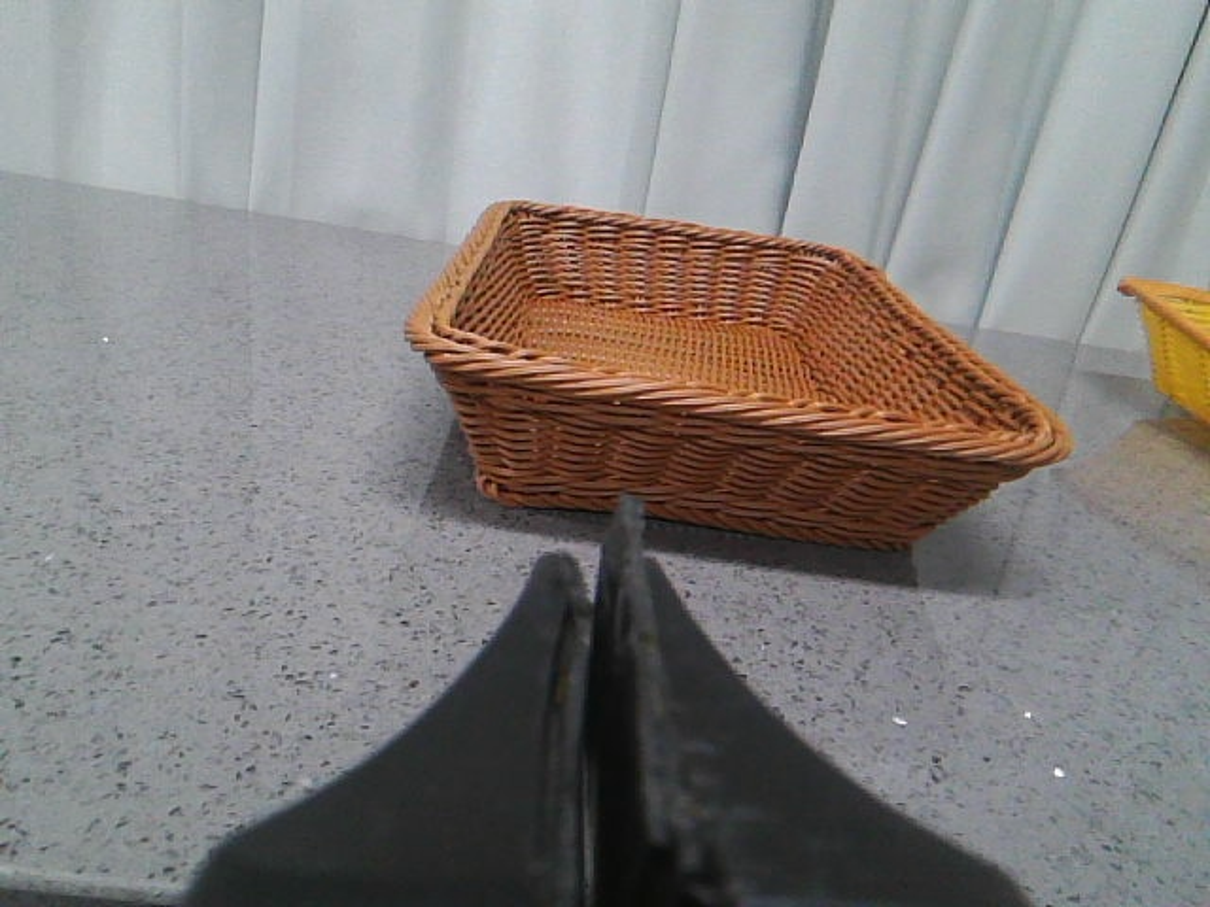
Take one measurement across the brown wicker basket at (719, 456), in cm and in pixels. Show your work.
True size ≈ 24.0 cm
Edge pixels: (407, 339), (1062, 421)
Size in the image = √((1062 - 407)² + (421 - 339)²) = 660 px
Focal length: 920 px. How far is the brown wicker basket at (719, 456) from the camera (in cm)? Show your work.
Depth = focal length · true size / size in the image = 920 · 24.0 / 660 = 33.5 cm
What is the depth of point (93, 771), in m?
0.207
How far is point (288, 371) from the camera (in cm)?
44.9
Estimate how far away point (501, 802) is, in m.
0.064
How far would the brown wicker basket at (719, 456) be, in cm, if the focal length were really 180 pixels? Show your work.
Depth = focal length · true size / size in the image = 180 · 24.0 / 660 = 6.5 cm
